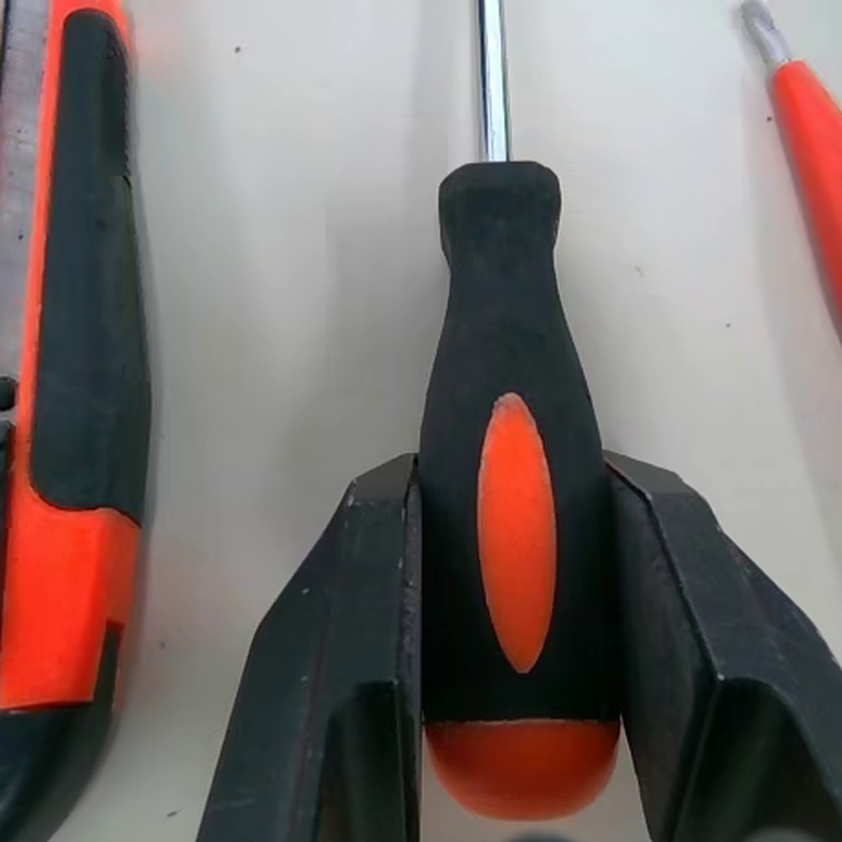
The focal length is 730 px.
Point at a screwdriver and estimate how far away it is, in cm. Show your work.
Pixel: (516, 532)
Edge pixels: (426, 411), (592, 408)
Size in pixels = √((592 - 426)² + (411 - 408)²) = 166 px
True size ≈ 1.9 cm
Depth = focal length × true size / size in pixels = 730 × 1.9 / 166 = 8.4 cm
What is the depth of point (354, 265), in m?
0.113
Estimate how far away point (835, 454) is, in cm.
10.3
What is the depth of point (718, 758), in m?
0.061
